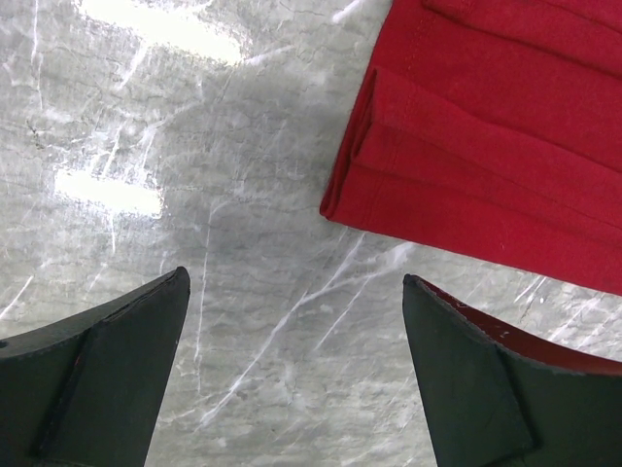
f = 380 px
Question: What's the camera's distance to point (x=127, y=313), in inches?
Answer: Around 4.0 in.

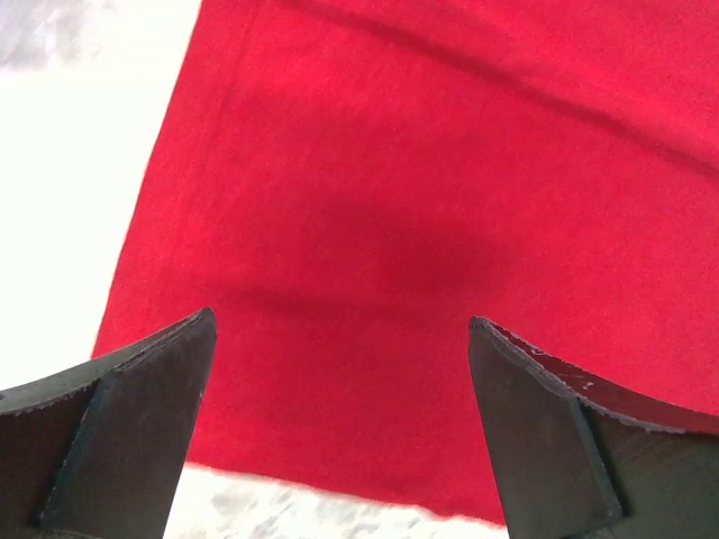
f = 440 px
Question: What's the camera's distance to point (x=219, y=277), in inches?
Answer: Around 8.9 in.

